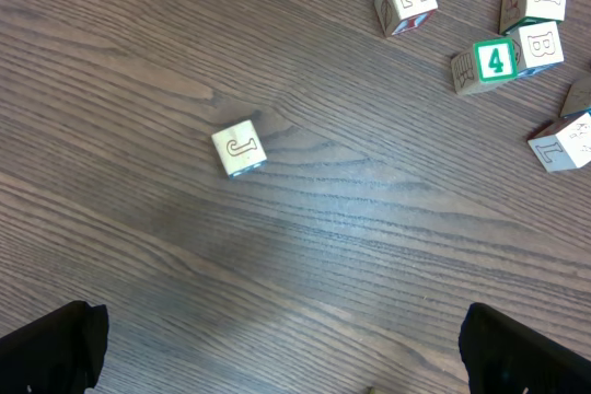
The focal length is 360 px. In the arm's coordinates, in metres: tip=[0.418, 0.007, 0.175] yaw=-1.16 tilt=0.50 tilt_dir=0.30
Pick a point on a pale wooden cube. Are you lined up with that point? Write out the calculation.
Pale wooden cube: at (236, 141)
Spot straight below the gripper: (254, 251)
Offset right in the image ≈ -0.015 m
Offset up in the image ≈ 0.079 m
Image right, in the arm's axes = (cos(yaw), sin(yaw)) = (cos(-1.16), sin(-1.16)) = (0.399, -0.917)
Image up, in the arm's axes = (-sin(yaw), cos(yaw)) = (0.917, 0.399)
Move = offset right * image right + offset up * image up = -0.015 * (0.399, -0.917) + 0.079 * (0.917, 0.399) = (0.066, 0.045) m
New position = tip + move = (0.418, 0.007) + (0.066, 0.045) = (0.484, 0.052) m
Distance to move = sqrt(0.066^2 + 0.045^2) = 0.080 m
Lined up (within 0.02 m)? 0.080 >= 0.02, so no
